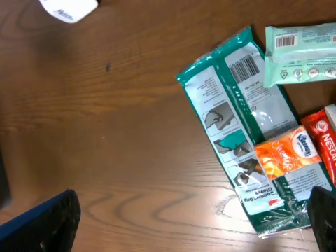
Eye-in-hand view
Prompt: Shift needed to aim at the pale green wipes packet located at column 321, row 56, excluding any forward motion? Report lengths in meters. Use a full sentence.
Response: You point straight at the pale green wipes packet located at column 321, row 56 after moving 0.164 m right and 0.032 m up.

Prompt: left or right for the orange sachet located at column 286, row 150
Use a full sentence.
Response: In the photo, the orange sachet located at column 286, row 150 is found to the right of the gripper.

Prompt: What is the projected distance from the fingertips to the green pack located at column 248, row 133 along the approach direction? Report lengths in meters. Use a full sentence.
Response: Along the tool axis, the green pack located at column 248, row 133 sits beyond the tool tip by 0.237 m.

